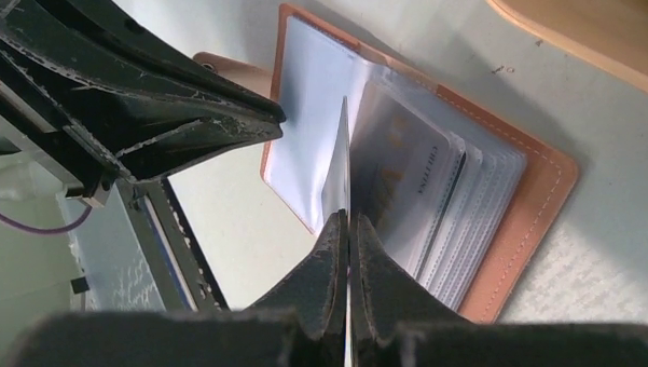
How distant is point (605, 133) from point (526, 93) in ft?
0.09

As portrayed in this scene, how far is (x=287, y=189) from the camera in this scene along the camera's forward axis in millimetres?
246

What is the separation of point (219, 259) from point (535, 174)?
278 mm

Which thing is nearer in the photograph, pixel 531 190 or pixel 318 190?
pixel 531 190

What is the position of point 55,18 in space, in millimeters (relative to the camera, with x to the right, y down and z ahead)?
(-106, -65, 189)

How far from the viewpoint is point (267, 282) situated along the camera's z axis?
1.020 ft

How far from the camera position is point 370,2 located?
18.9 centimetres

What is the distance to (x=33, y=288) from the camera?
1.70m

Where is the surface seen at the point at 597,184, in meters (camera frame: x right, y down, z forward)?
(0.080, 0.000, 0.130)

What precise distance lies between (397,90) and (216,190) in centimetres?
21.5

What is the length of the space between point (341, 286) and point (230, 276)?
282 millimetres

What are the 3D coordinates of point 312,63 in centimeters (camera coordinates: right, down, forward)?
(-0.5, -5.4, 20.6)

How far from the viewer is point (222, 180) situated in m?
0.34

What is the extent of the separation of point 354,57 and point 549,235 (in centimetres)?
10.0

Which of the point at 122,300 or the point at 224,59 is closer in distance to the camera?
the point at 224,59

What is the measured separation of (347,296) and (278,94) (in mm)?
171

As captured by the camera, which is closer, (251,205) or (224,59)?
(224,59)

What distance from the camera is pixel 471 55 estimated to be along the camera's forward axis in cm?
15.6

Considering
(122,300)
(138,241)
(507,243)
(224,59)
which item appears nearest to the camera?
(507,243)

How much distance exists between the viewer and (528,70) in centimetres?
14.0

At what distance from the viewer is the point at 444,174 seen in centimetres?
14.8

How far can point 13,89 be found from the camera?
0.19 m

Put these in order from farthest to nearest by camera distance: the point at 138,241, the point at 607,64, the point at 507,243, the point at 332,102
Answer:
the point at 138,241
the point at 332,102
the point at 507,243
the point at 607,64
